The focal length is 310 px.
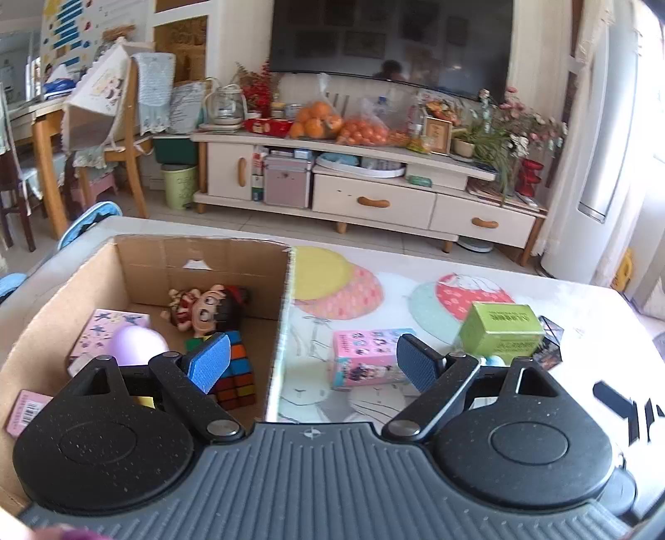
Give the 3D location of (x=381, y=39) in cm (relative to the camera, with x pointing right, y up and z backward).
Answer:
(29.7, 102.7, -111.5)

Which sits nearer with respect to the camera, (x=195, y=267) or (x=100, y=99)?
(x=195, y=267)

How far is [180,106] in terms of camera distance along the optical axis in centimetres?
135.8

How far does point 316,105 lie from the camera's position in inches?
44.57

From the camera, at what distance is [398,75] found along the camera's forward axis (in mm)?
1200

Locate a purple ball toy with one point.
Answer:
(136, 342)

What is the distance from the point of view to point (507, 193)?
123.6cm

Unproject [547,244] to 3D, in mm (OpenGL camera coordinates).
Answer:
(1131, 96, -1203)

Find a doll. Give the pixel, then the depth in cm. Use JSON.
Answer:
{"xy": [207, 311], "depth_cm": 27.9}

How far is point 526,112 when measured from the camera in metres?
1.15

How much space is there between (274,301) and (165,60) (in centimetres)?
151.5

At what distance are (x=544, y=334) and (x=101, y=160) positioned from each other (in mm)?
1697

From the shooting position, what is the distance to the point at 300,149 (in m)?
1.24

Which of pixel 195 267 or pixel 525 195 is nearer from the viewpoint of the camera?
pixel 195 267

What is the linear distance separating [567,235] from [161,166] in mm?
2079

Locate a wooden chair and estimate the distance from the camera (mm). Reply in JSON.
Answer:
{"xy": [132, 166], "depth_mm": 1246}

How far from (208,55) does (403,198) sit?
1.24m

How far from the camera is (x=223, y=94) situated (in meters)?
1.24

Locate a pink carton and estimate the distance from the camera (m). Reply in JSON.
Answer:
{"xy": [366, 356], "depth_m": 0.262}

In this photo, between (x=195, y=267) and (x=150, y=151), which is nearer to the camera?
(x=195, y=267)

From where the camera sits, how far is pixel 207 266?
301 millimetres

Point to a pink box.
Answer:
[109, 328]

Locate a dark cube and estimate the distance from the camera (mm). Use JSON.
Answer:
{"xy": [550, 349], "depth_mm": 261}
